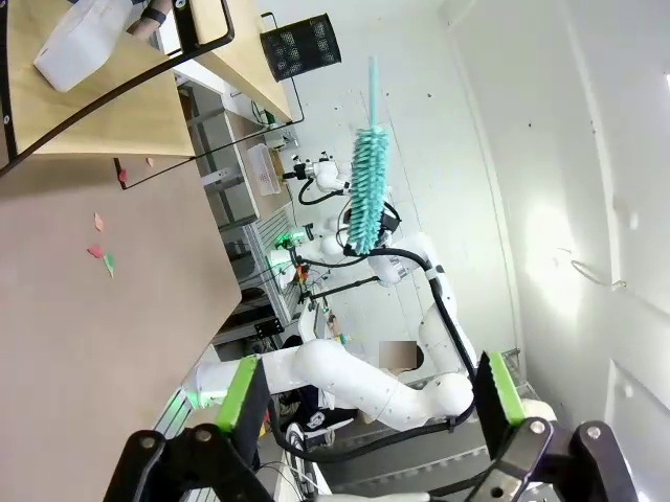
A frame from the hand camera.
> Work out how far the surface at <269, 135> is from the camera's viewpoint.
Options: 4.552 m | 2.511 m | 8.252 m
2.511 m
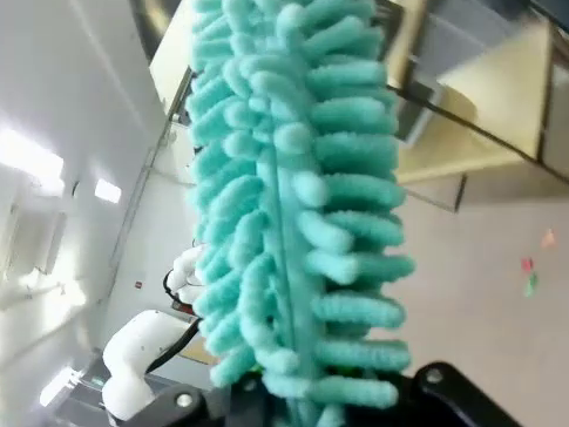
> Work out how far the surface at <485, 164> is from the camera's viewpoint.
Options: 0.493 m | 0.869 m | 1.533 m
0.493 m
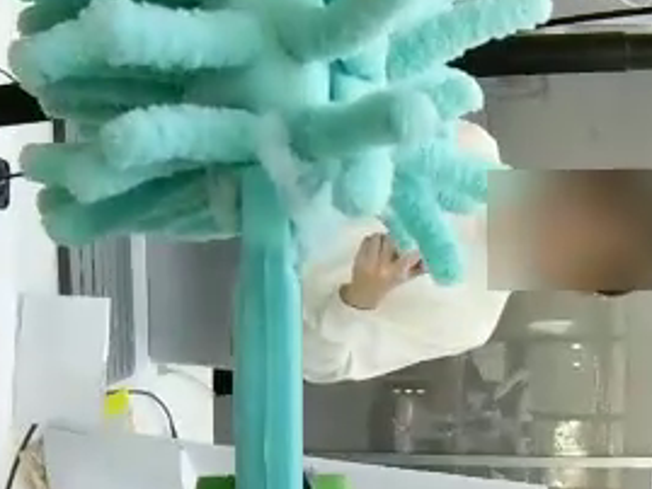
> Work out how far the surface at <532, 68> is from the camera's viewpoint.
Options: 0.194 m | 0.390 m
0.390 m
